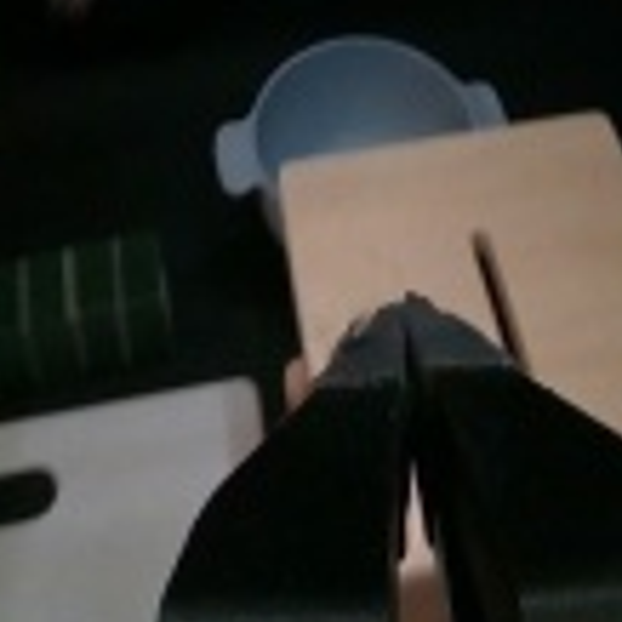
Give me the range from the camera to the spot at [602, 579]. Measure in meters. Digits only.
0.074

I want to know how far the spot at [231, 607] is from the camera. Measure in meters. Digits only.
0.075

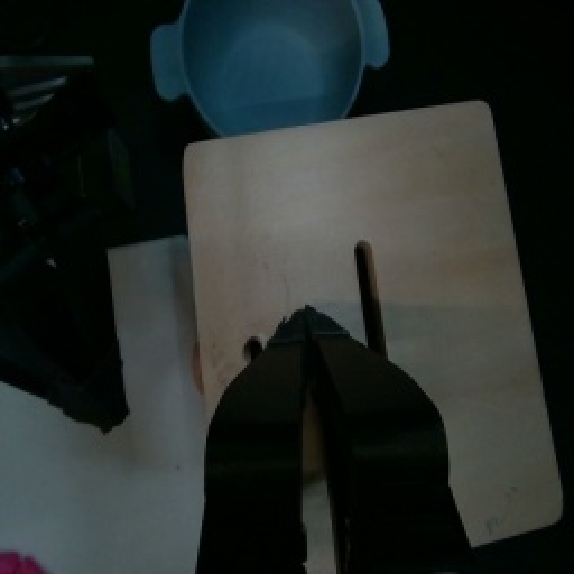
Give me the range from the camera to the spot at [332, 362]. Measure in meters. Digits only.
0.096

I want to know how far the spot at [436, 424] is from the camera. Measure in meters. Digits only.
0.073

